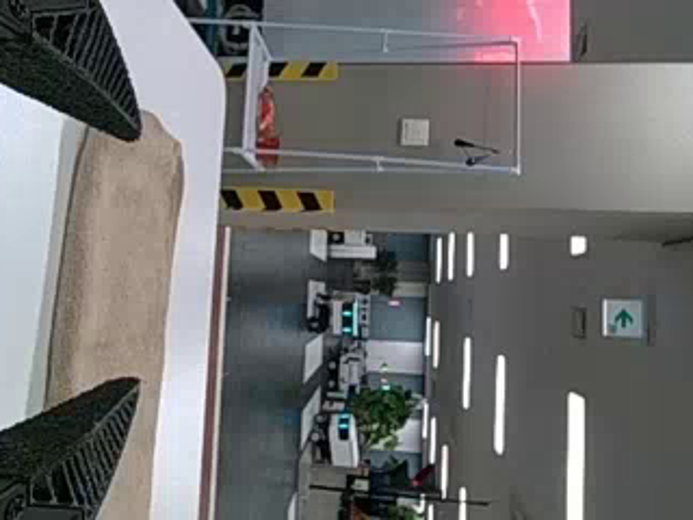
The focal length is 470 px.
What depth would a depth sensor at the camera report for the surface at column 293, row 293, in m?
approx. 5.69 m
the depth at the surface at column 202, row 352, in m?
approx. 0.59 m
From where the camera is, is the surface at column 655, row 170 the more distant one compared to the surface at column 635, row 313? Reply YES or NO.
NO
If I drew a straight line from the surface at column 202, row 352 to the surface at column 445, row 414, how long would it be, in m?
approx. 9.57 m
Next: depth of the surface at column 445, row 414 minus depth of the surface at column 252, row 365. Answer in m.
approx. 5.47 m
